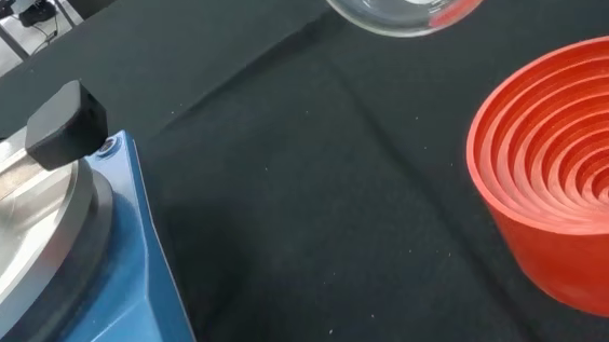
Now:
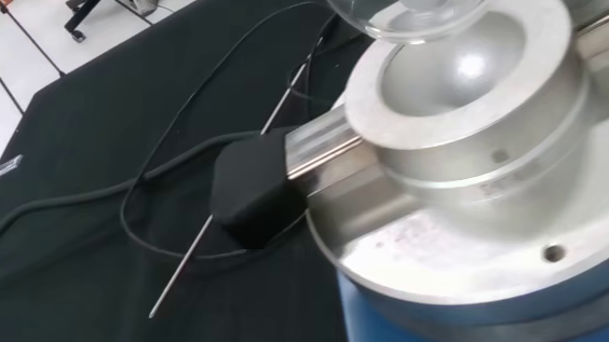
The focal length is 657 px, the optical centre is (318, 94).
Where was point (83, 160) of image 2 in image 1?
out of view
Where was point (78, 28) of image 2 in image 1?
out of view
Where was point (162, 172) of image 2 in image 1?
out of view
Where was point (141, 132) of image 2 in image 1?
out of view
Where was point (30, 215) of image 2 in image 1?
out of view
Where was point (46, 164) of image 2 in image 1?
out of view
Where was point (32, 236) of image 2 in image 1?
out of view
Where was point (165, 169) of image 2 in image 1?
out of view
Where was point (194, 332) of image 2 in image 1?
out of view
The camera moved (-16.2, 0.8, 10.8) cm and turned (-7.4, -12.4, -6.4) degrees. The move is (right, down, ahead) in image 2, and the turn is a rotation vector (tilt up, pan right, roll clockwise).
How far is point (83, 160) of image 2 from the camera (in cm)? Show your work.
Same point in image 1: out of view, so can't triangulate
Depth ≈ 58.3 cm
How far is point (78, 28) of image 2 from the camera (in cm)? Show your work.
Same point in image 1: out of view, so can't triangulate
Depth ≈ 327.5 cm
